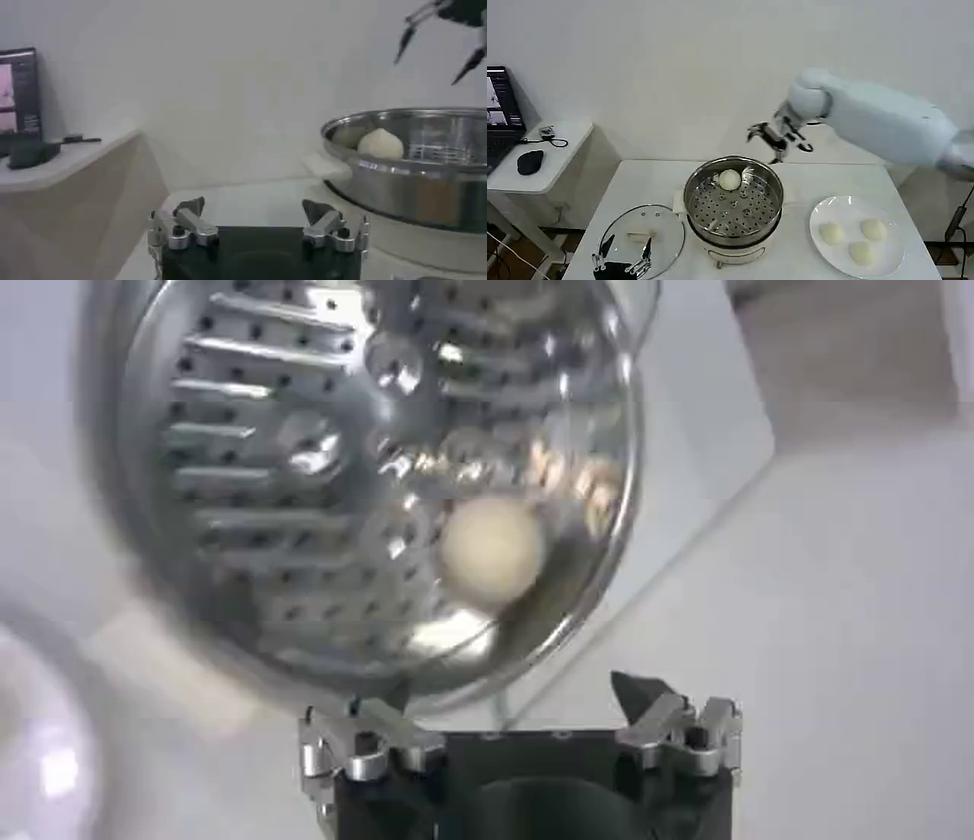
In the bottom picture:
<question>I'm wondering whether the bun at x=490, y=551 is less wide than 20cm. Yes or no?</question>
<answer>yes</answer>
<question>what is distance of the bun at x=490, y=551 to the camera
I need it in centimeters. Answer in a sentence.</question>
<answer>Looking through the camera, the bun at x=490, y=551 is about 31.9cm away.</answer>
